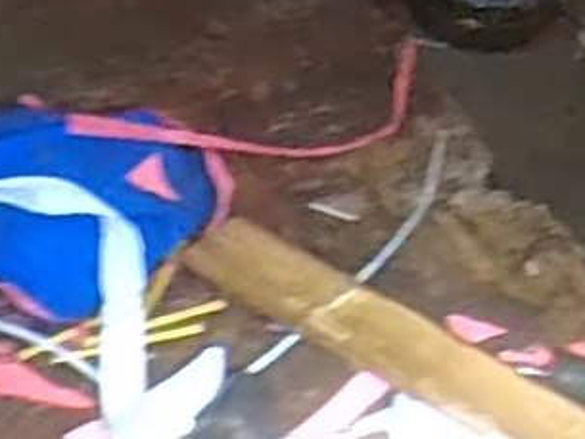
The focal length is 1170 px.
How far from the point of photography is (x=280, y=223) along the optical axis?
0.66 meters

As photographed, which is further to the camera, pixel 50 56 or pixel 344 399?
pixel 50 56

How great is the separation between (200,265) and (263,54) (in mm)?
189

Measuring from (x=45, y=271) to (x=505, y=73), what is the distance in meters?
1.31

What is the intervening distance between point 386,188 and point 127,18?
22.3 cm

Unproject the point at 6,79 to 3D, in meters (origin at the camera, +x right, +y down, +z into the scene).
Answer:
(-0.178, -0.088, 0.740)

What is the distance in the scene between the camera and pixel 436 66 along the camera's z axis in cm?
176.7

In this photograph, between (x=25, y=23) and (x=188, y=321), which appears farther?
(x=25, y=23)

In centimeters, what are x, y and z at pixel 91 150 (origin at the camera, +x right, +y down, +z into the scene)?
(-10.6, -3.7, 62.8)

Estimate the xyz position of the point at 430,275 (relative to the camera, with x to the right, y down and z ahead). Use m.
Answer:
(0.076, 0.030, 0.640)

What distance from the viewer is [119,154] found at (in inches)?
24.93

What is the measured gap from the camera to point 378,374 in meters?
0.56

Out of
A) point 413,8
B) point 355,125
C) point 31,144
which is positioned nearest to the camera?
point 31,144

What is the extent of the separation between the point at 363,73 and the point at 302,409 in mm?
264

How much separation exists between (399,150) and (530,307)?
0.14 meters

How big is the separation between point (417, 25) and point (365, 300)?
122.2 cm

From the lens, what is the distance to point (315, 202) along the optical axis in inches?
26.70

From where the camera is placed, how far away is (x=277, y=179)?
2.253 feet

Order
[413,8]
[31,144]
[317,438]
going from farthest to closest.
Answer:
[413,8] → [31,144] → [317,438]

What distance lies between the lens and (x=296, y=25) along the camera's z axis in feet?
2.58

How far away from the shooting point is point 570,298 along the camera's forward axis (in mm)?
634

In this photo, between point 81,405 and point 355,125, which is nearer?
point 81,405

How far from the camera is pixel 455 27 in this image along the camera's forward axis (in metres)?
1.75
